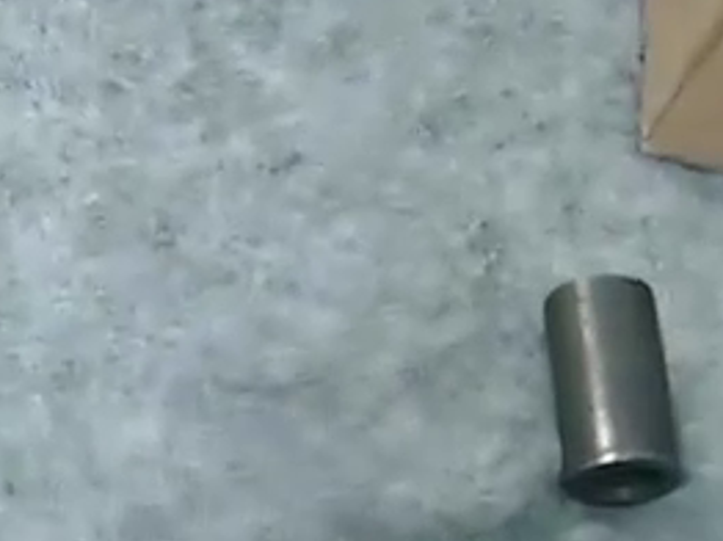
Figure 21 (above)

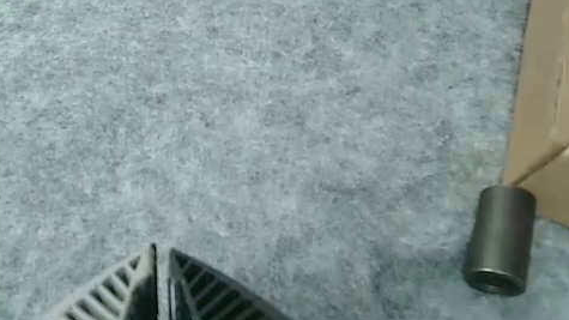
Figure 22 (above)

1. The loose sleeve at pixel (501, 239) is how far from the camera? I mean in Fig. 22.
roughly 177 mm
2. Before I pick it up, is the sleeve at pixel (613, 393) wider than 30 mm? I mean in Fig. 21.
no
